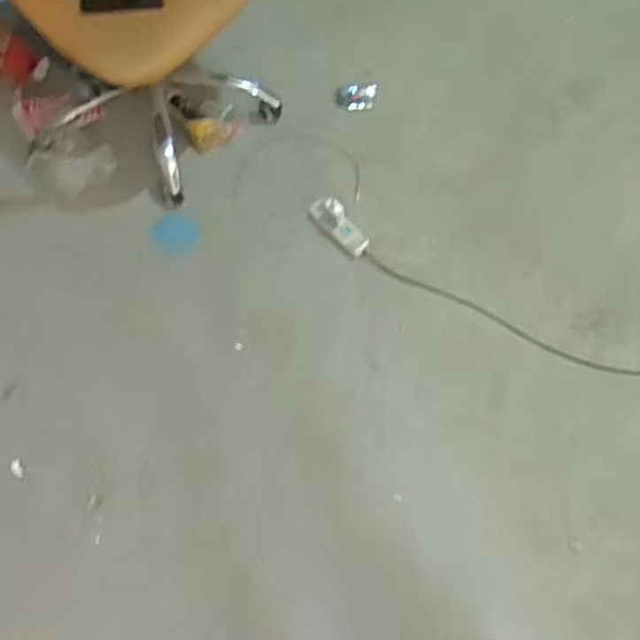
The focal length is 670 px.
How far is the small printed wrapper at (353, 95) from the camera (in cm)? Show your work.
Opposite edges: (334, 97), (376, 97)
Physical size: about 10.9 cm
Apparent size = 376 - 334 = 42 px
Depth = focal length * physical size / apparent size = 670 * 10.9 / 42 = 173.9 cm
